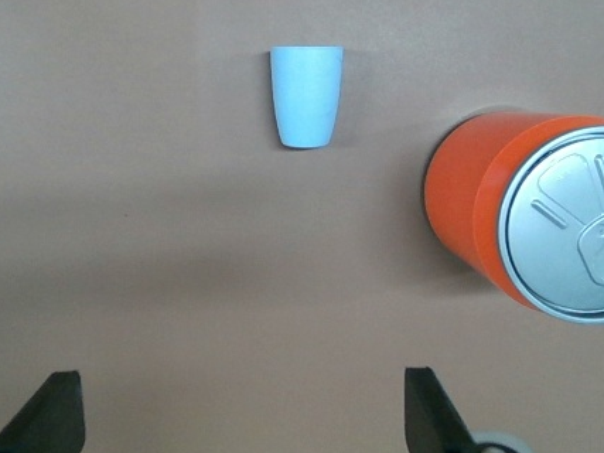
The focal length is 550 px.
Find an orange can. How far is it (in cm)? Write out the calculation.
Position in the image: (570, 210)
Edge pixels: (523, 304), (598, 117)
Apparent size = sqrt((598 - 523)^2 + (304 - 117)^2) = 201 px
True size ≈ 16.6 cm
Depth = focal length * true size / apparent size = 550 * 16.6 / 201 = 45.4 cm
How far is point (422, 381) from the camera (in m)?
0.137
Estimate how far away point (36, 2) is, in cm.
61.5
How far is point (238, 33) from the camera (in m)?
0.620
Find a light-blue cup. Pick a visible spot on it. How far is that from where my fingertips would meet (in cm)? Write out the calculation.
Where the fingertips would meet: pixel (244, 377), depth ≈ 16.4 cm
Light-blue cup: pixel (307, 72), depth ≈ 55.7 cm
Ahead = object depth - fingertip depth = 55.7 - 16.4 = 39.3 cm
Right of the fingertips ≈ 3.8 cm
Down from the fingertips ≈ -16.6 cm
Straight-line distance = sqrt(ahead^2 + right^2 + down^2) = sqrt(39.3^2 + 3.8^2 + (-16.6)^2) = 42.8 cm
